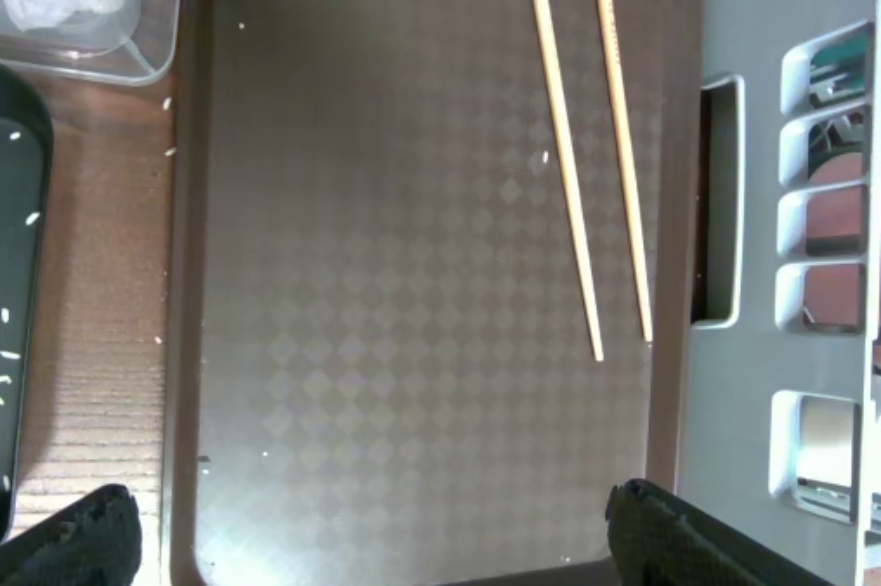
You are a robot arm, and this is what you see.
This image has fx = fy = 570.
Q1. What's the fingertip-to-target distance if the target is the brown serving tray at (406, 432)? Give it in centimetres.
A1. About 20.4cm straight-line.

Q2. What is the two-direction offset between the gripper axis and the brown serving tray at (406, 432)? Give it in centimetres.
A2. The gripper should go 1.9cm right and 11.5cm down.

